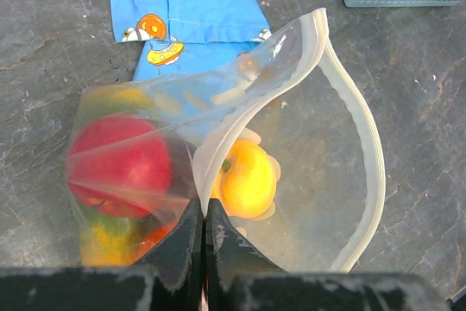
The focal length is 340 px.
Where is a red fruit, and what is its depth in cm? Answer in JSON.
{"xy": [116, 167], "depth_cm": 23.7}
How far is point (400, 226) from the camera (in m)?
0.48
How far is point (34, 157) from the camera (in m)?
0.33
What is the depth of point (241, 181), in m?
0.25
